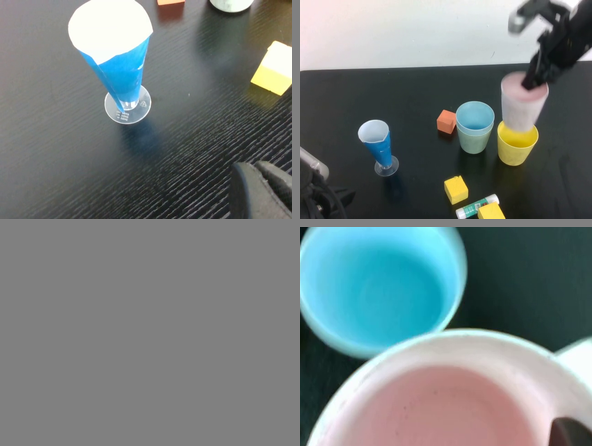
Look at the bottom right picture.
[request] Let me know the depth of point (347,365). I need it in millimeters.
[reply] About 275mm.
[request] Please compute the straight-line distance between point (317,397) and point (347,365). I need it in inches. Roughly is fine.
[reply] The distance is about 1in.
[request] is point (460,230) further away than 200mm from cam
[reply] yes
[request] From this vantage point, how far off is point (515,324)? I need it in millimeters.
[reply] About 274mm from the camera.
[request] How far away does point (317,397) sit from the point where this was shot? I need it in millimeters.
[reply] Looks like 274mm.
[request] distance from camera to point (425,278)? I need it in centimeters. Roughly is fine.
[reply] It's 27cm away.
